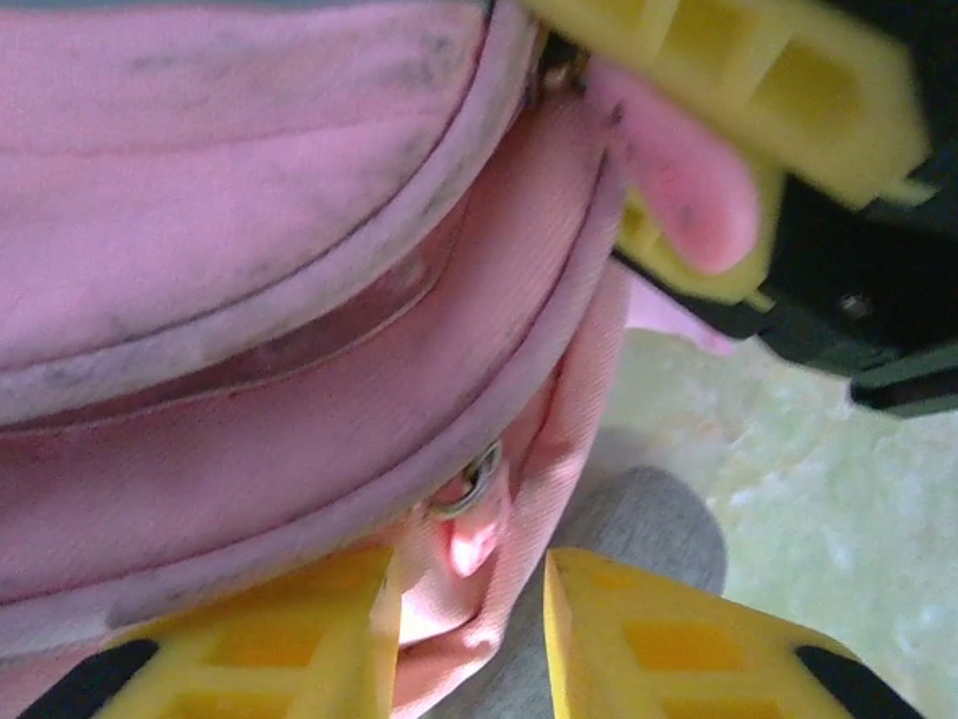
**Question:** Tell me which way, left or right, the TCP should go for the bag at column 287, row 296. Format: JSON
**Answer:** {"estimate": "left"}

